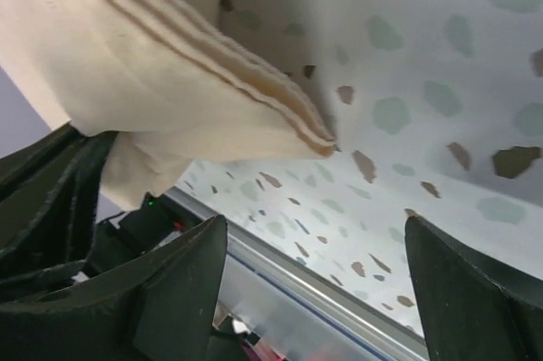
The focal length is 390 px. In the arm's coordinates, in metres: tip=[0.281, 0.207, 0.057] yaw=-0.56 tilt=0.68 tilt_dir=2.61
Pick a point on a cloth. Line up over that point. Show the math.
Cloth: pixel (112, 45)
Where the gripper would land: (386, 150)
Gap right in the picture: about -0.072 m
Gap up in the picture: about 0.059 m
Picture right, in the arm's axes = (cos(yaw), sin(yaw)) = (cos(-0.56), sin(-0.56)) = (0.847, -0.531)
Picture up, in the arm's axes = (-sin(yaw), cos(yaw)) = (0.531, 0.847)
Move = gap right * picture right + gap up * picture up = -0.072 * (0.847, -0.531) + 0.059 * (0.531, 0.847) = (-0.030, 0.088) m
Goal = tip + move = (0.281, 0.207) + (-0.030, 0.088) = (0.251, 0.295) m
Length of the move = sqrt((-0.030)^2 + 0.088^2) = 0.093 m
Lined up before the move (within 0.02 m)? 0.093 >= 0.02, so no
